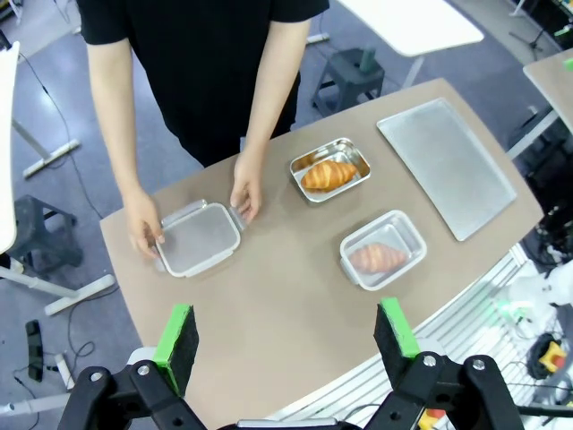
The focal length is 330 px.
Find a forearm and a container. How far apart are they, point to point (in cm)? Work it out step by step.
Forearm: pixel (283, 53), depth ≈ 62.0 cm
Container: pixel (392, 230), depth ≈ 77.4 cm
Difference across the image ≈ 46.1 cm
Depth difference = 77.4 - 62.0 = 15.4 cm
Total distance = sqrt(difference across the image^2 + depth difference^2) = sqrt(46.1^2 + 15.4^2) = 48.6 cm
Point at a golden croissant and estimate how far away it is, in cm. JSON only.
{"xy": [377, 257], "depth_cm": 71.8}
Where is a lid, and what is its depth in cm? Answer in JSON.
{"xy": [201, 235], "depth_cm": 74.6}
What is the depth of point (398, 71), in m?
2.19
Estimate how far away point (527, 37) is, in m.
2.77
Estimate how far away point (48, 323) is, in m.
1.45
